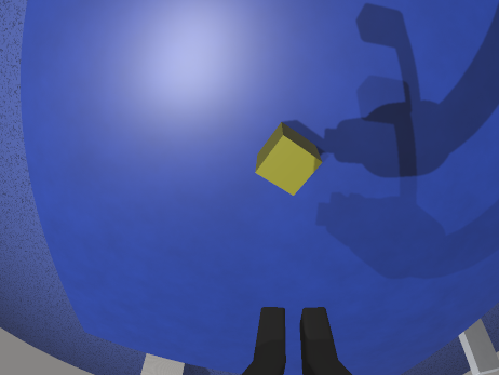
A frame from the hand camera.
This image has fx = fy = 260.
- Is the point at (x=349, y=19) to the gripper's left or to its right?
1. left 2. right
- 2
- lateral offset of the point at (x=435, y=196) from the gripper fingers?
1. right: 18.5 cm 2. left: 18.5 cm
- 1
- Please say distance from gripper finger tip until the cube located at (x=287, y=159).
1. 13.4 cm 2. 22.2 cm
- 1
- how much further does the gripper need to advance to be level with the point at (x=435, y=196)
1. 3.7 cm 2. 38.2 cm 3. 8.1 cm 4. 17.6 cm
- 4
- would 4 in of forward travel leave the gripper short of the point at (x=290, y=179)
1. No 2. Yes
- 2
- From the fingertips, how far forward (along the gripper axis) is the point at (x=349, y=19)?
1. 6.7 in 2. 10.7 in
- 1
